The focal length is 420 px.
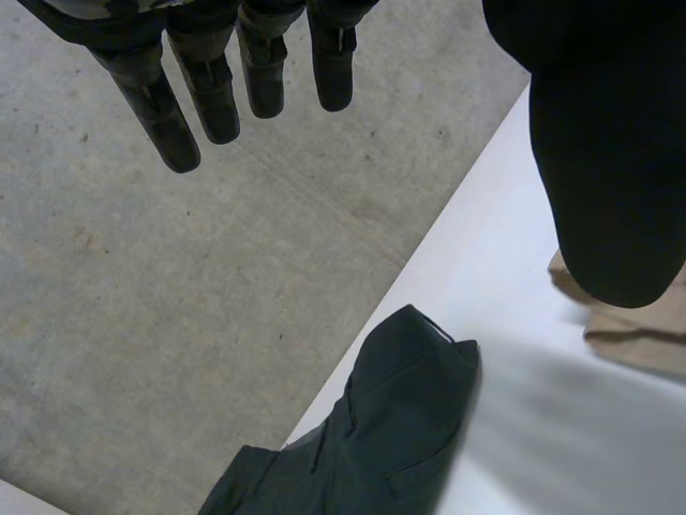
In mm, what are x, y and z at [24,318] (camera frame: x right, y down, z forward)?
(-438, 78, 570)

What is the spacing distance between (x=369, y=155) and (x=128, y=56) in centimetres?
59.1

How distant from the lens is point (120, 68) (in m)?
0.106

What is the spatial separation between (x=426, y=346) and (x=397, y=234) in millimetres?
384

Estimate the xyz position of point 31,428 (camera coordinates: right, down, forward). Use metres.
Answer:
(-0.431, 0.231, 0.576)

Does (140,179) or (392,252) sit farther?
(392,252)

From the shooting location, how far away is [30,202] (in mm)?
569

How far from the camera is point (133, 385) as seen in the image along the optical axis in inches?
23.75

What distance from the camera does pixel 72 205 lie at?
1.906 ft

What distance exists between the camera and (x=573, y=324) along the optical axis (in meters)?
0.286

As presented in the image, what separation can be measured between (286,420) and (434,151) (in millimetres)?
494

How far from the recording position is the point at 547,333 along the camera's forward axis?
0.992 feet

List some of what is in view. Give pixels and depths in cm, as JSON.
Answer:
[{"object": "concrete floor", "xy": [162, 302], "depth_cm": 61.0}]

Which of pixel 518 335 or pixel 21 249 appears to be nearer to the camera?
pixel 518 335

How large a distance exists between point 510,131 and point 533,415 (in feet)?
1.668

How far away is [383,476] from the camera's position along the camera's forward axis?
286mm

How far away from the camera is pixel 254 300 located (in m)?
0.639

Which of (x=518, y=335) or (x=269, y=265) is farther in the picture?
(x=269, y=265)
